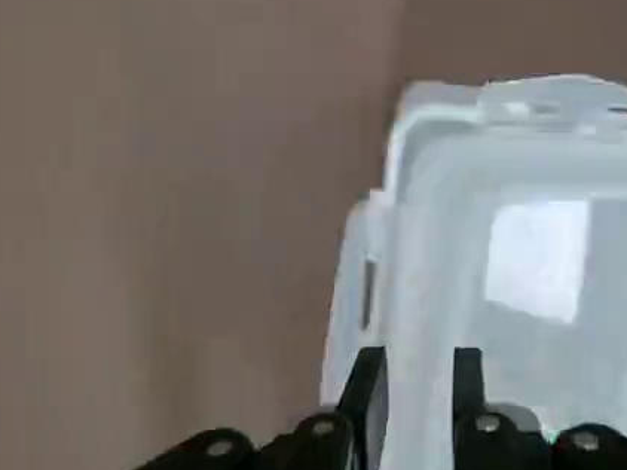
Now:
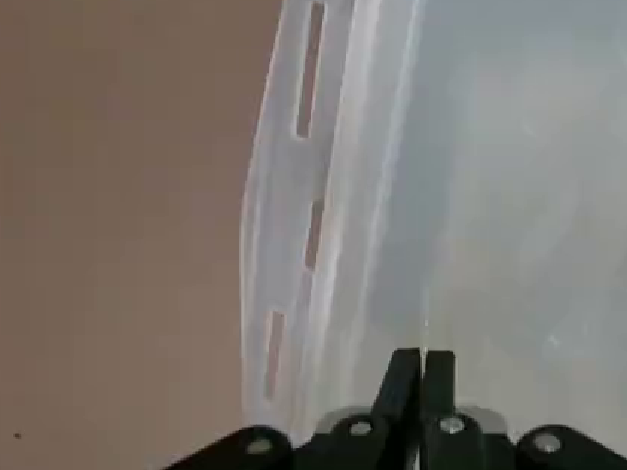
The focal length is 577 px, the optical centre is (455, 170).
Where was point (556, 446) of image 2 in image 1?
on the gripper
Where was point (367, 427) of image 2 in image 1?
on the gripper
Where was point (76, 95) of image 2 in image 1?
[154, 214]
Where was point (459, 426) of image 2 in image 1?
on the gripper
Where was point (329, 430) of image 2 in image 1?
on the gripper
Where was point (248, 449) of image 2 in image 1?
on the gripper
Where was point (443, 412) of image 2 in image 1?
on the gripper
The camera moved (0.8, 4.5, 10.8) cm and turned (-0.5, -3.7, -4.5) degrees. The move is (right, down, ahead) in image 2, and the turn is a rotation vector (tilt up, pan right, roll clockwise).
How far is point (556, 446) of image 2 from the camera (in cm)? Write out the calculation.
Match in image 1: it moves with the camera, so can't triangulate
Depth ≈ 9.9 cm
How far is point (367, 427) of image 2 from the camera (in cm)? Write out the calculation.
Match in image 1: it moves with the camera, so can't triangulate
Depth ≈ 11.0 cm
